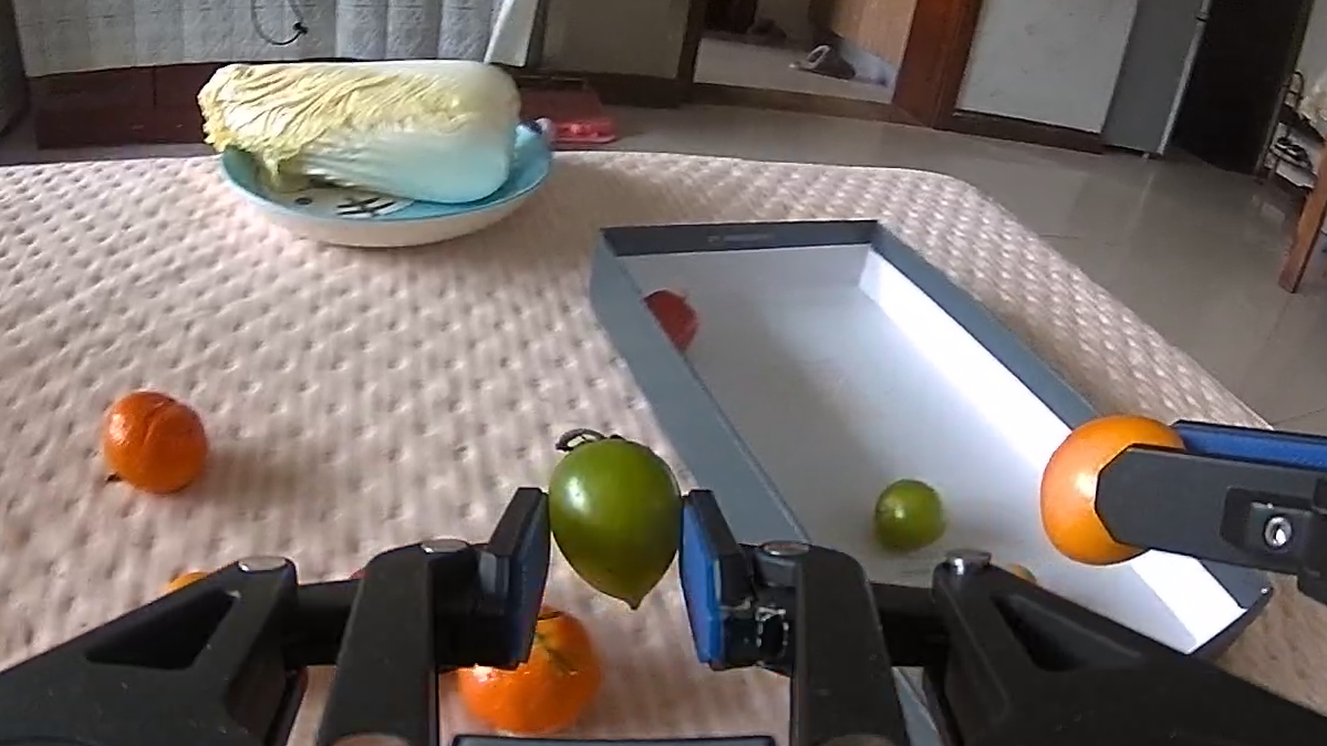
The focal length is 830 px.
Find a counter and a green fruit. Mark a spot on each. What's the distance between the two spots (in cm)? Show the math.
Counter: at (9, 310), depth ≈ 34.0 cm
Green fruit: at (614, 534), depth ≈ 14.4 cm
Difference in the image plane ≈ 31.3 cm
Depth difference = 34.0 - 14.4 = 19.6 cm
Straight-line distance = √(difference in the image plane² + depth difference²) = √(31.3² + 19.6²) = 36.9 cm
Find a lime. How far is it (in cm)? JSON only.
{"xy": [908, 515], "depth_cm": 28.3}
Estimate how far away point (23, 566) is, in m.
0.223
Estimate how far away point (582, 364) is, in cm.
38.0
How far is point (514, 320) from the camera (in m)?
0.405
